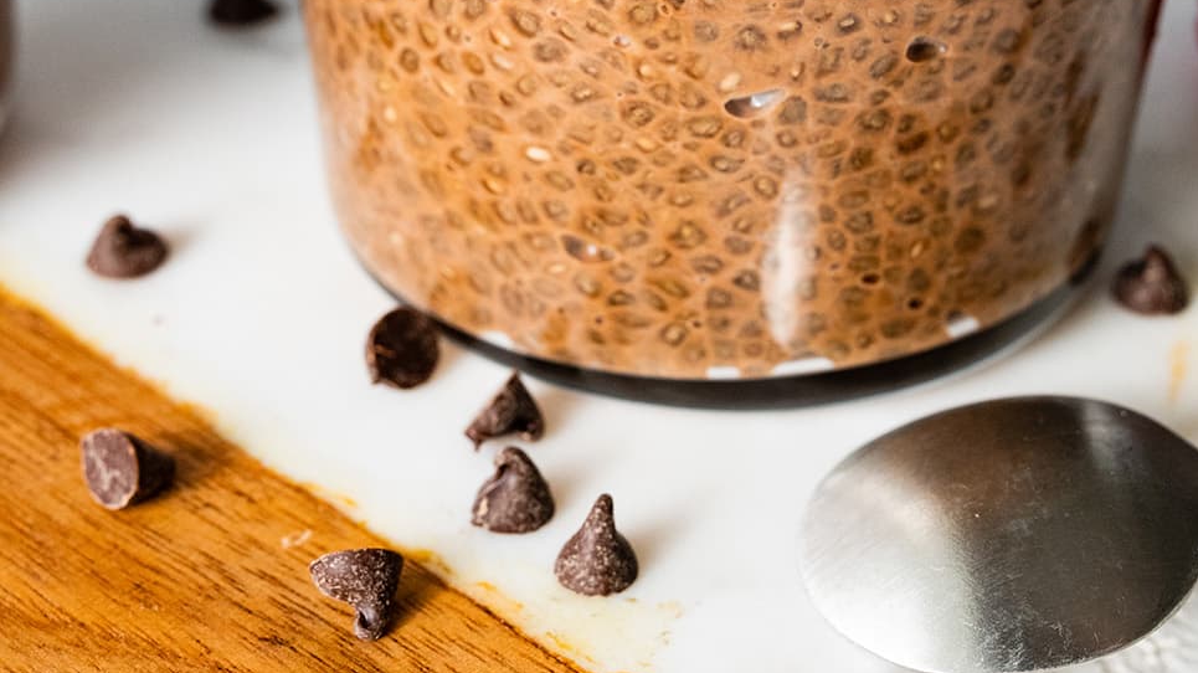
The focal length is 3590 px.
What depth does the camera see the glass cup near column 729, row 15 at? 28.9 centimetres
